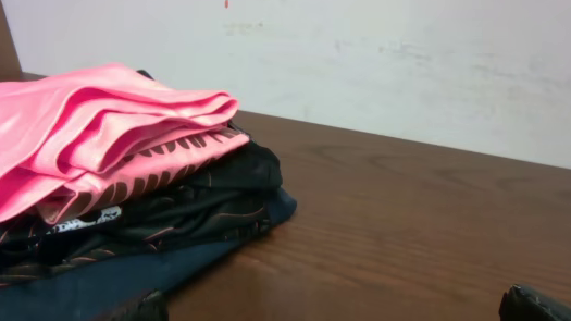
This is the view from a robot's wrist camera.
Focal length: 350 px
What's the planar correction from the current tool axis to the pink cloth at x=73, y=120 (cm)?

left 15.0; up 1.5

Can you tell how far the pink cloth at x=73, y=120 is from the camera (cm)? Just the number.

20.0

